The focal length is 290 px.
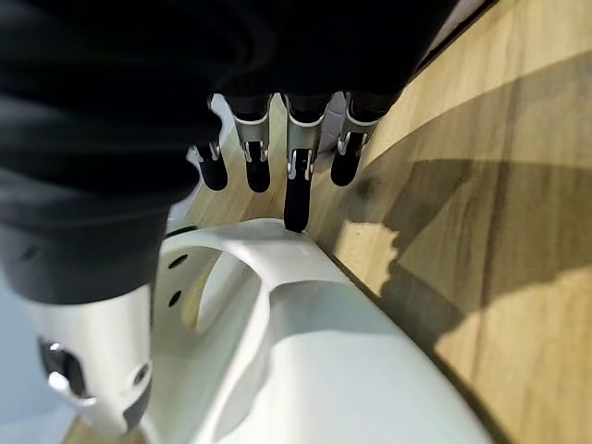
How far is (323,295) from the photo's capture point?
0.10m

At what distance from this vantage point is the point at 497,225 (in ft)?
0.34

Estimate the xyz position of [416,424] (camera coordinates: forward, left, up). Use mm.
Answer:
(69, -32, -44)

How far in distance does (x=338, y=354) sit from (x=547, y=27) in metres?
0.17

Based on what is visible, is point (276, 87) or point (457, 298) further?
point (457, 298)

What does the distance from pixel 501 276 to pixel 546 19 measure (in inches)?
4.85

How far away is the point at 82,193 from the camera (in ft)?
0.17

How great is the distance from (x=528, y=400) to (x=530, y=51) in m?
0.14

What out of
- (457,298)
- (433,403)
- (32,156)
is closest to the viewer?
(32,156)

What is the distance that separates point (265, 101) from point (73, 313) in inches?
3.81

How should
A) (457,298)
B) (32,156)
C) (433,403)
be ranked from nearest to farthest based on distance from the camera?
(32,156)
(433,403)
(457,298)

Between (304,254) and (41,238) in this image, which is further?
(304,254)

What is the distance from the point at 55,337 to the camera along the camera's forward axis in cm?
6.7

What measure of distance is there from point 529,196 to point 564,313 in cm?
4.1

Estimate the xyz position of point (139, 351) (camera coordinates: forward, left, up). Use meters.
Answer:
(0.079, 0.038, -0.031)

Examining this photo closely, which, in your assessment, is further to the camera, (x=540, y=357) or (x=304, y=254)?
(x=304, y=254)

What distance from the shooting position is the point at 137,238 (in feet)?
0.21

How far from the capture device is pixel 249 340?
5.16 inches

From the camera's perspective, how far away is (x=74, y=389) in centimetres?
7.4

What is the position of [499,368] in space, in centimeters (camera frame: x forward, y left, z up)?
(8.4, -6.2, -3.8)

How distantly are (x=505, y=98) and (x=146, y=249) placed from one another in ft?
0.51

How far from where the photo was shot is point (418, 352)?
0.09 m

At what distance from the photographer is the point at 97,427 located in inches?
3.34
